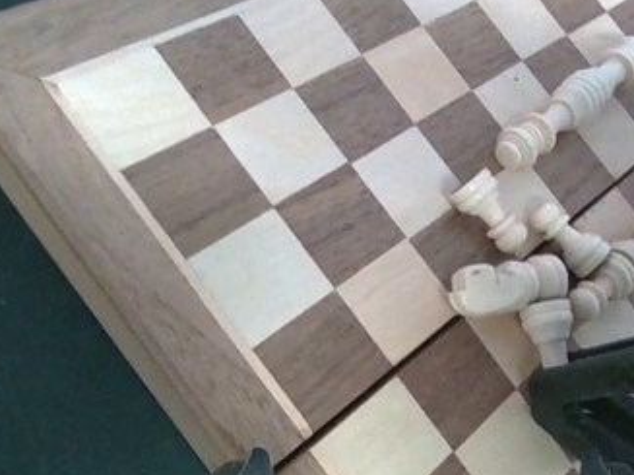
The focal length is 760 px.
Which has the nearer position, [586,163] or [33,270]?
[33,270]

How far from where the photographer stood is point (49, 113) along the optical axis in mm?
214

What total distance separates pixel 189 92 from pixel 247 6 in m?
0.039

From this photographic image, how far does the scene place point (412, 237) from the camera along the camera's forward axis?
23.7cm

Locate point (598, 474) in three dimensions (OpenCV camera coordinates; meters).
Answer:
(0.032, 0.027, 0.084)

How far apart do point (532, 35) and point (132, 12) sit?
0.150 metres

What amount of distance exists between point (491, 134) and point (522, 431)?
103 millimetres

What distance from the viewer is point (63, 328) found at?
219 mm

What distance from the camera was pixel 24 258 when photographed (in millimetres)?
222

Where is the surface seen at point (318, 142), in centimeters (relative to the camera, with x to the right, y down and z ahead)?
(0.1, -2.9, 23.9)

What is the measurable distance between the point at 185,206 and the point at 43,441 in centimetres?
7.1

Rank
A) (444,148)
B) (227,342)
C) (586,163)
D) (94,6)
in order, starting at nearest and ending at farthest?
(227,342)
(94,6)
(444,148)
(586,163)

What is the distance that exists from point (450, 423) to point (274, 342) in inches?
2.25

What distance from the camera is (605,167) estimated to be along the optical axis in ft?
0.910

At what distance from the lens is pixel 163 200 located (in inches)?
8.48

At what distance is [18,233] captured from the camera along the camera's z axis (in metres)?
0.224

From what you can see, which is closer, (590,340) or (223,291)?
(223,291)

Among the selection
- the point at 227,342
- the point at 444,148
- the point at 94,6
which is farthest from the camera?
the point at 444,148

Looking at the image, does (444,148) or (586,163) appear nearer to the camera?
(444,148)

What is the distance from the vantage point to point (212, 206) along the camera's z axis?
0.219 meters

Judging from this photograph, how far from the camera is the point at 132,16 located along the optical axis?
0.767 feet

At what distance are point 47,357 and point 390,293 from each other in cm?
9.6

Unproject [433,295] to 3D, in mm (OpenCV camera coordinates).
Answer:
(36, 18, 233)
